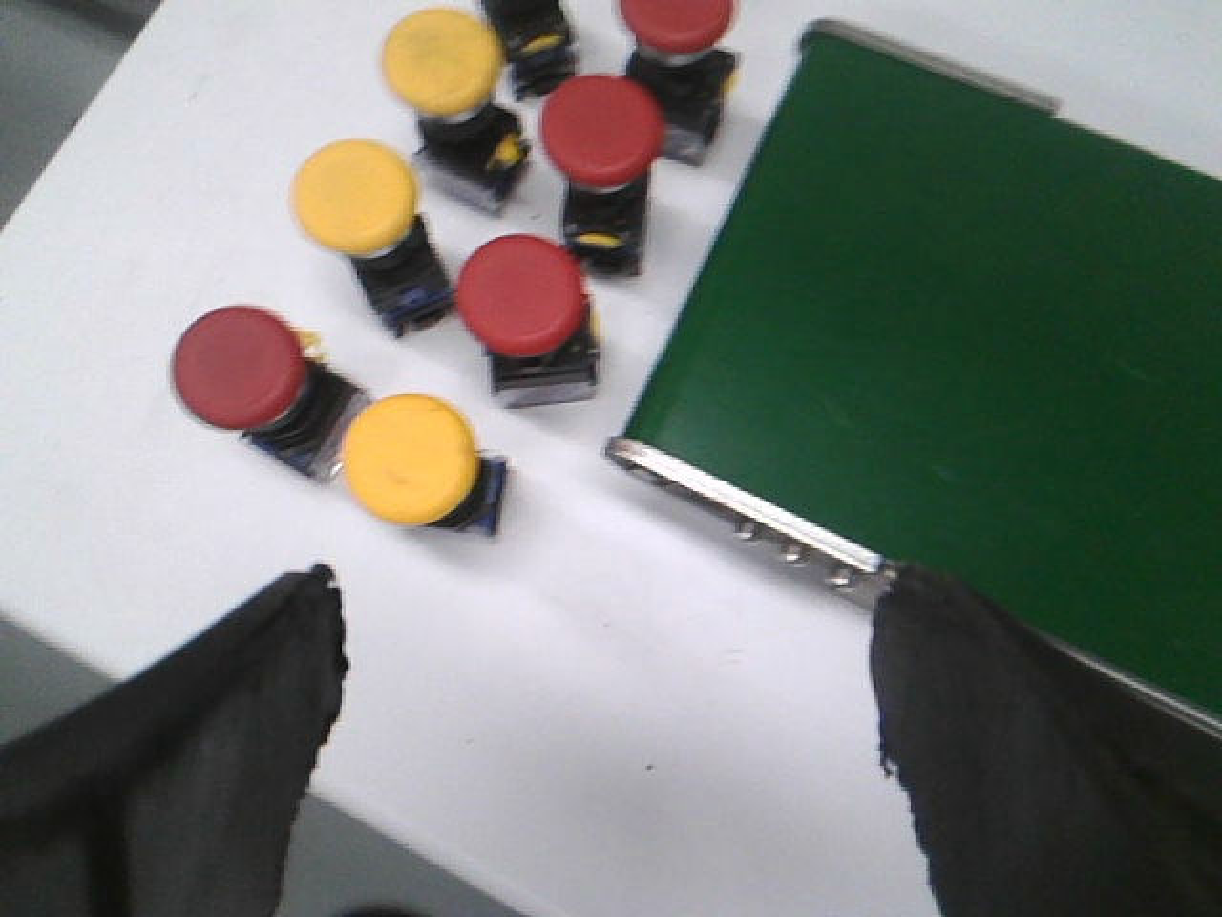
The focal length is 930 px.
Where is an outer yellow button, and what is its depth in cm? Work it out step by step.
Location: (409, 447)
Endpoints: (364, 411), (457, 504)
Span in the image = √((457 - 364)² + (504 - 411)²) = 132 px
True span ≈ 3.7 cm
Distance from the camera = focal length · true span / span in the image = 930 · 3.7 / 132 = 26.1 cm
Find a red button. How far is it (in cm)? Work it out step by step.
Location: (239, 363)
Endpoints: (172, 367), (304, 367)
Span in the image = 304 - 172 = 132 px
True span ≈ 3.7 cm
Distance from the camera = focal length · true span / span in the image = 930 · 3.7 / 132 = 26.1 cm
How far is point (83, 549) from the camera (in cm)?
33.1
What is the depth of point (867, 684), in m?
0.313
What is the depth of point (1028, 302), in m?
0.272
